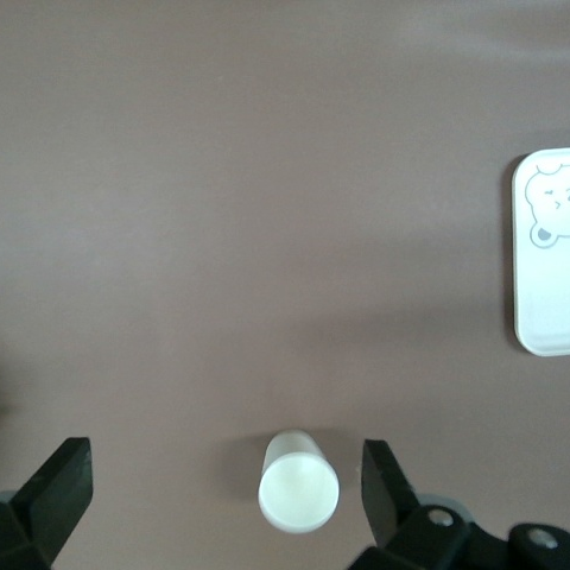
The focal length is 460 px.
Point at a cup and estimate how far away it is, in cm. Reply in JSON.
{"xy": [299, 486], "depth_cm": 43.3}
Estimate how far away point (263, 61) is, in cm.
48.0
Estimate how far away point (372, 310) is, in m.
0.507
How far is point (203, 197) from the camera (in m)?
0.493
